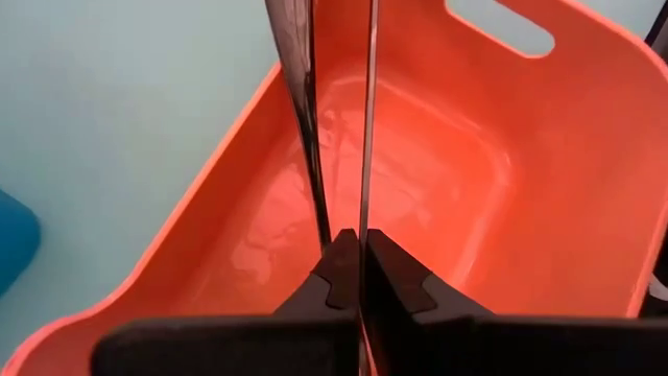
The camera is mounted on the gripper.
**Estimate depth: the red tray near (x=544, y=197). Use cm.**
16.9

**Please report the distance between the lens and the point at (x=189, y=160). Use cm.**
17.9

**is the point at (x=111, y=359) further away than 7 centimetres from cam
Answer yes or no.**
no

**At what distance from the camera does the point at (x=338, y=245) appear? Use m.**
0.085

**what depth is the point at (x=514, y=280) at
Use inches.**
6.5

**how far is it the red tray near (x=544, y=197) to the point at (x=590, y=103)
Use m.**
0.049

